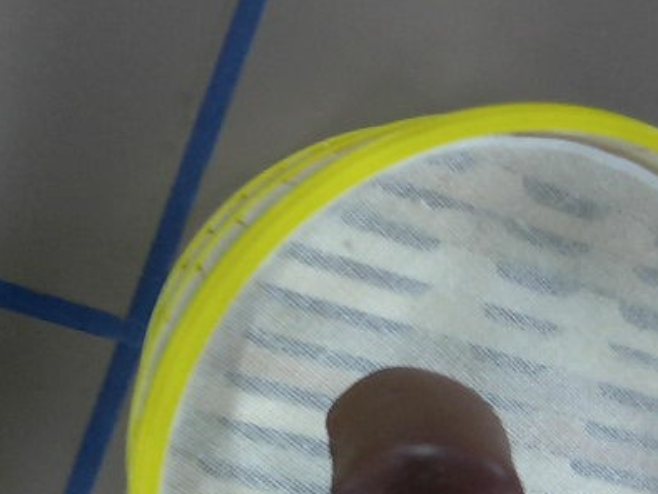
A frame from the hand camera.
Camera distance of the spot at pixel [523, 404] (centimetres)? 26.5 centimetres
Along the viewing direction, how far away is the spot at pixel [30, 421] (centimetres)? 28.1 centimetres
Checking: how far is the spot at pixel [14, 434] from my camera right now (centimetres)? 28.0 centimetres
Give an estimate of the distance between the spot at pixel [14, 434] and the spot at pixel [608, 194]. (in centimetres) 22.0 centimetres
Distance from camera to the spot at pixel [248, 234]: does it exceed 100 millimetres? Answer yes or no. yes
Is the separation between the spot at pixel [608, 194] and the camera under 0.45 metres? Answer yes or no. yes
